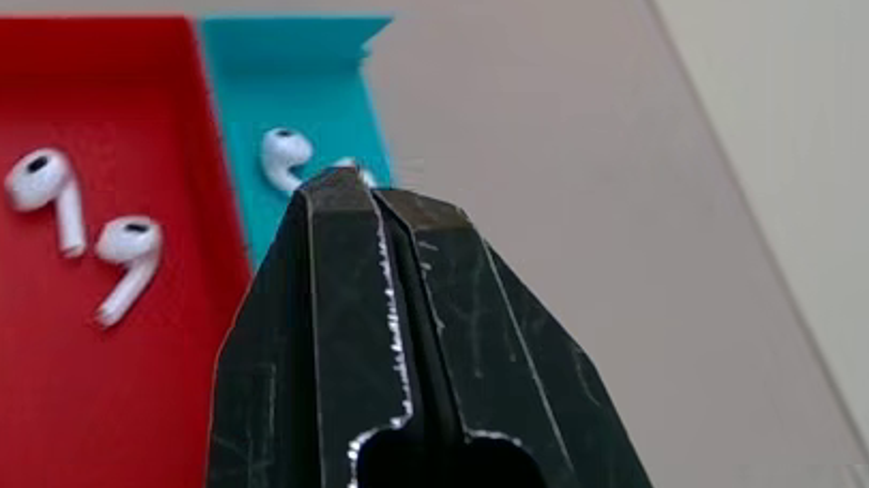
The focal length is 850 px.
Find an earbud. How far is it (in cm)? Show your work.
Location: (37, 183)
Opposite edges: (18, 161), (83, 223)
Apparent size = √((83 - 18)² + (223 - 161)²) = 90 px
True size ≈ 2.5 cm
Distance from the camera = focal length × true size / apparent size = 850 × 2.5 / 90 = 23.6 cm
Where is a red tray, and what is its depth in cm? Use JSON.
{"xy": [86, 414], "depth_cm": 22.8}
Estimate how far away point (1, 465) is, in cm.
21.5
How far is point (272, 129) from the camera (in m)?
0.288
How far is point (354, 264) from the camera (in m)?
0.071
